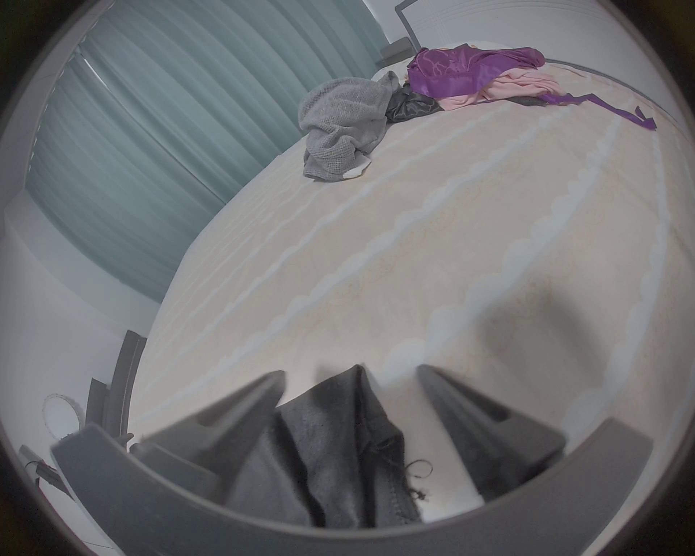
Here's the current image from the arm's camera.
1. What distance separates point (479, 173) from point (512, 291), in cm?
Estimated: 10.8 cm.
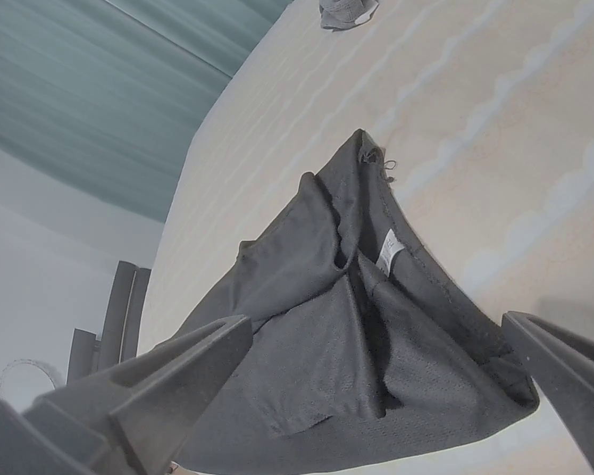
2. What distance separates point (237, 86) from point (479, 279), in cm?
Estimated: 105.7 cm.
